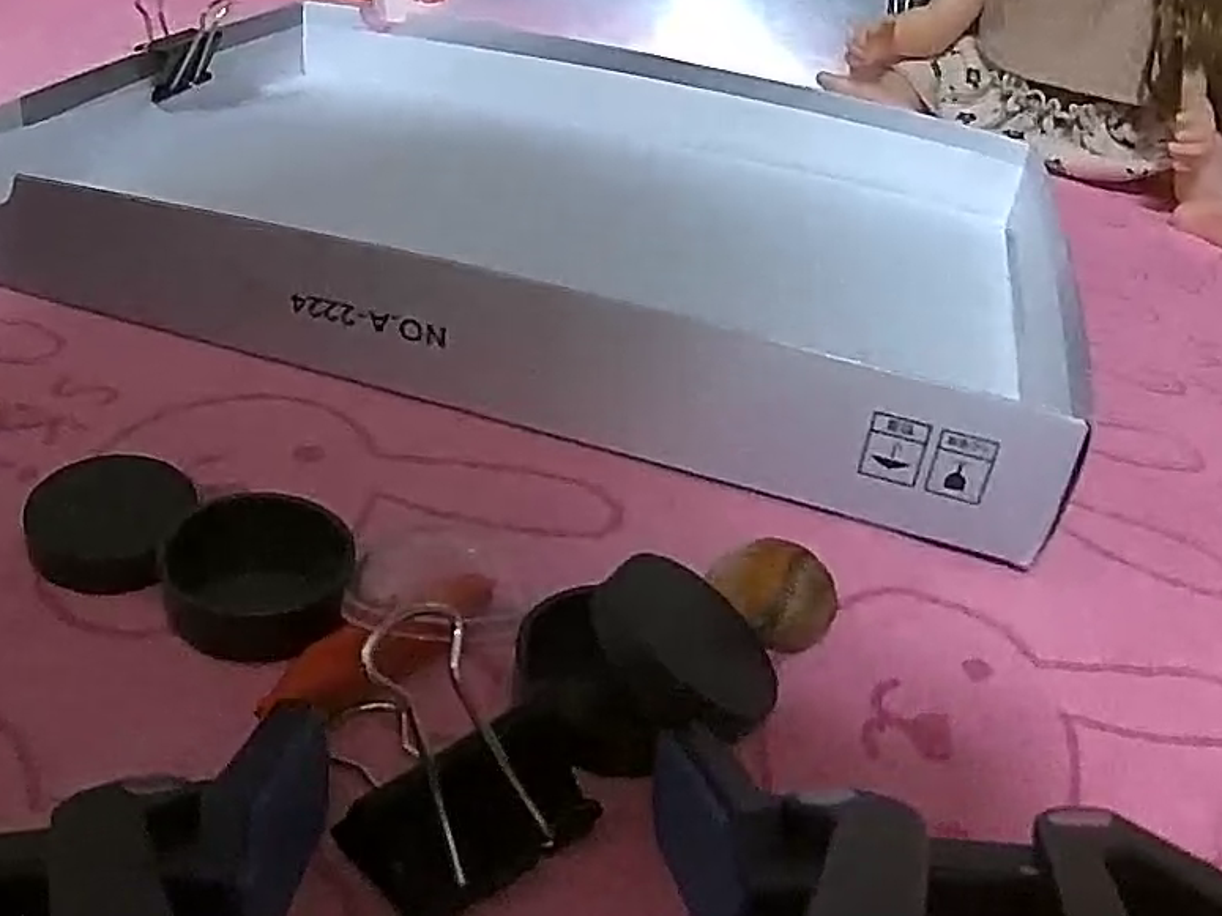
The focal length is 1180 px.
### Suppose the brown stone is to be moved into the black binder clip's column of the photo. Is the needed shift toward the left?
yes

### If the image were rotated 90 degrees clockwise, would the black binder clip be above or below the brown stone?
above

